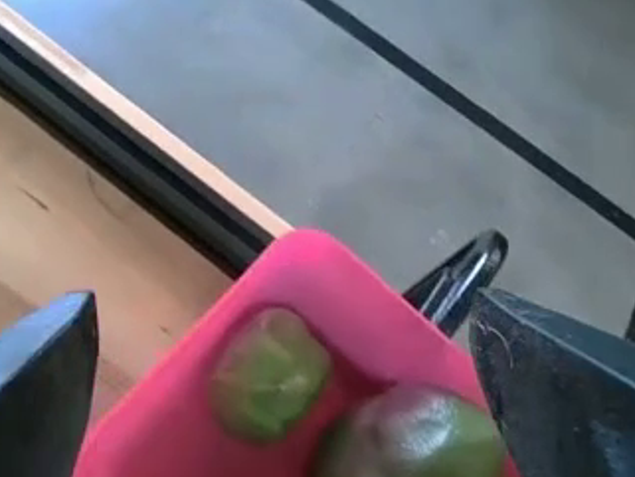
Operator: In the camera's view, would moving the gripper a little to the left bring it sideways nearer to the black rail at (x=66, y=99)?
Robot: yes
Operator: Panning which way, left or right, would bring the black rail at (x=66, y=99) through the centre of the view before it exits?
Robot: left
